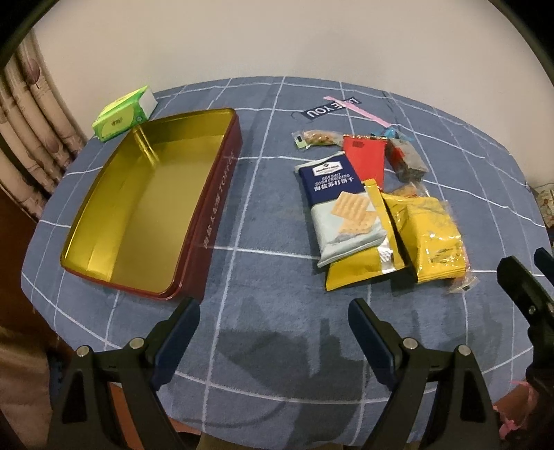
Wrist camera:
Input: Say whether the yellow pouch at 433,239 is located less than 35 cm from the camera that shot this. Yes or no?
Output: yes
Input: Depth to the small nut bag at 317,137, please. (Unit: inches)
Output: 9.8 in
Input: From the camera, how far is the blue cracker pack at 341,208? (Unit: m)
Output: 0.173 m
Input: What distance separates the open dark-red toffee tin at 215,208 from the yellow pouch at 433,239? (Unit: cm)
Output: 19.8 cm
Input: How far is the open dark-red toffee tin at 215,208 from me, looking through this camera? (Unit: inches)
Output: 7.6 in
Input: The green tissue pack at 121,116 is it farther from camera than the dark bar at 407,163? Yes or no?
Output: yes
